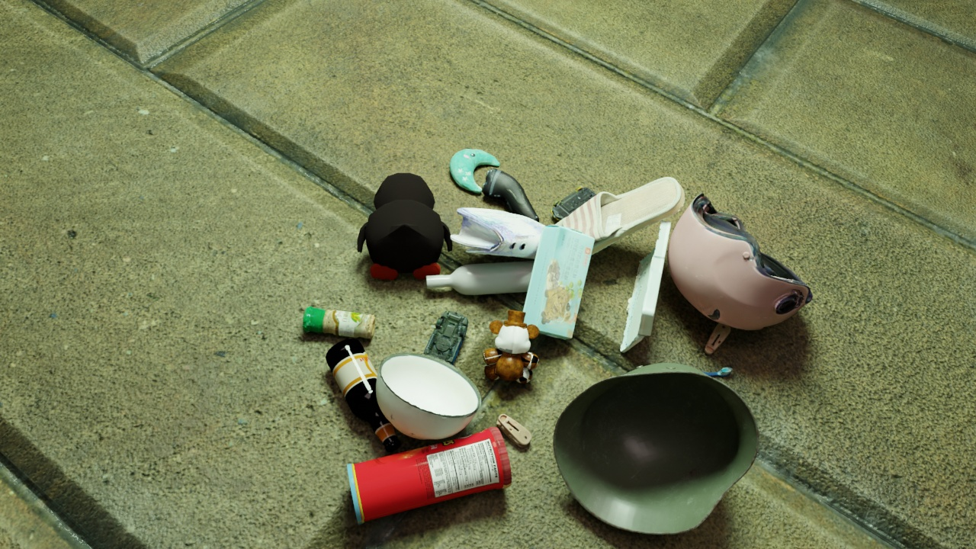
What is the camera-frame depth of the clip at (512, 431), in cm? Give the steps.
Edges: (498, 416), (529, 445)
True size parallel to the image plane: about 6.3 cm
Size in pixels = sqrt((529 - 498)^2 + (445 - 416)^2) = 42 px
Focal length: about 700 px
Distance from the camera = focal length * true size / size in pixels = 700 * 6.3 / 42 = 105.0 cm
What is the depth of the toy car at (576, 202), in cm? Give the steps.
Edges: (552, 218), (593, 190)
True size parallel to the image plane: about 9.3 cm
Size in pixels = sqrt((593 - 552)^2 + (218 - 190)^2) = 50 px
Distance from the camera = focal length * true size / size in pixels = 700 * 9.3 / 50 = 130.2 cm
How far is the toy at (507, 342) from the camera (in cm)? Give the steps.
Edges: (511, 309), (511, 381)
True size parallel to the image plane: about 11.1 cm
Size in pixels = 381 - 309 = 72 px
Distance from the camera = focal length * true size / size in pixels = 700 * 11.1 / 72 = 107.9 cm
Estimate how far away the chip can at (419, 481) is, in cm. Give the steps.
Edges: (350, 494), (508, 455)
True size parallel to the image plane: about 22.4 cm
Size in pixels = sqrt((508 - 350)^2 + (494 - 455)^2) = 163 px
Distance from the camera = focal length * true size / size in pixels = 700 * 22.4 / 163 = 96.2 cm
